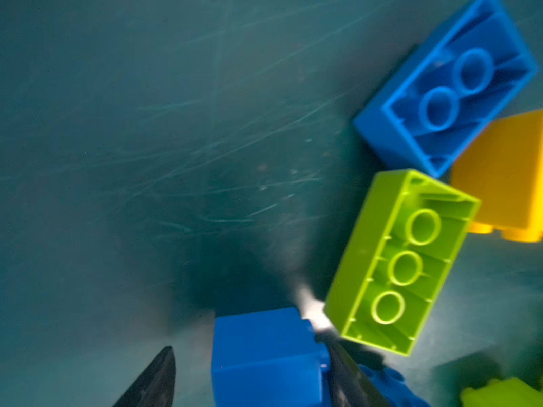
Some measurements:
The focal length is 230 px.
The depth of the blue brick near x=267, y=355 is 7.6cm.
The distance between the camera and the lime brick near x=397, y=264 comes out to 9.7cm.
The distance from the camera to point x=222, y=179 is 9.6cm.
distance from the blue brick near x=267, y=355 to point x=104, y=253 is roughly 7.6cm
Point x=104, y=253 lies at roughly 8.9cm from the camera.
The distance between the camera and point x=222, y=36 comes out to 9.1cm.
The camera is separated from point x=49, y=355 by 8.8cm.
